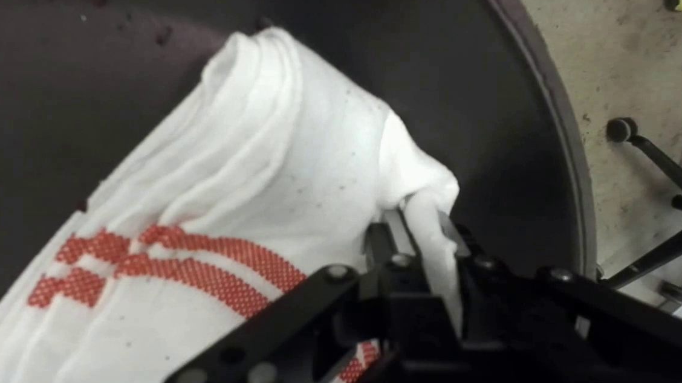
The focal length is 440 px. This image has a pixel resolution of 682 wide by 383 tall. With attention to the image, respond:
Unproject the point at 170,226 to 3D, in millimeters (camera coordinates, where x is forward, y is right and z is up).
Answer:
(147, -57, -12)

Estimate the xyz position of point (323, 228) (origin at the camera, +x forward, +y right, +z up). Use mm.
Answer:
(162, -6, -14)

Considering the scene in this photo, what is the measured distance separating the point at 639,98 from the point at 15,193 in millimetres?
1424

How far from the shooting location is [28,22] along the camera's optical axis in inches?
4.88

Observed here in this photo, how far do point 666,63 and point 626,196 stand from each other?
38.3 centimetres

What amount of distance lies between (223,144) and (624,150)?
140.3cm

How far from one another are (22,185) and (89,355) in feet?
0.192

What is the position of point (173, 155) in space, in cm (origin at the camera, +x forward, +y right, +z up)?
(14.2, -5.4, 1.2)

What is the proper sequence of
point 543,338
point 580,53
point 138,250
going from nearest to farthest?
point 543,338, point 138,250, point 580,53

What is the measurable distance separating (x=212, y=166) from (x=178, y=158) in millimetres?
11

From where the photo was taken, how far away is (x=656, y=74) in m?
1.196

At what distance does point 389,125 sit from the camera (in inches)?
6.44

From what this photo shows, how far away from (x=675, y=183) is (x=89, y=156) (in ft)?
4.913

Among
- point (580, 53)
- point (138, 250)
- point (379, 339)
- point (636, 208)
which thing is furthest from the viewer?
point (636, 208)

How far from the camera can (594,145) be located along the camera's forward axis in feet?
4.029

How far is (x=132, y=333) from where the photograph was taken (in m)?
0.145

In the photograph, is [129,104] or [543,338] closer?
[543,338]

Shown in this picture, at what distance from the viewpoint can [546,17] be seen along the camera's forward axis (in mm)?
1024

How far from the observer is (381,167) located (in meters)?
0.164

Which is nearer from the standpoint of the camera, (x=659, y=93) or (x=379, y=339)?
(x=379, y=339)

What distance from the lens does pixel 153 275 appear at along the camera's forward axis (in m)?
0.147

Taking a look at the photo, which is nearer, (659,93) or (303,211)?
(303,211)

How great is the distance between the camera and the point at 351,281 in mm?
117
